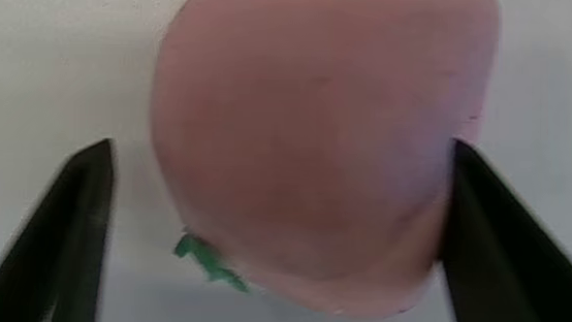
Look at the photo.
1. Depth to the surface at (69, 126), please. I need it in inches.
5.5
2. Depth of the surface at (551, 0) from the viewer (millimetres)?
157
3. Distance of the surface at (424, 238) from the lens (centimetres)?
12.8
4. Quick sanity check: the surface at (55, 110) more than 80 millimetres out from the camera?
Yes
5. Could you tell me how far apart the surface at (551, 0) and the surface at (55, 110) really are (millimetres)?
112
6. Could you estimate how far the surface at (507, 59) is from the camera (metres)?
0.156
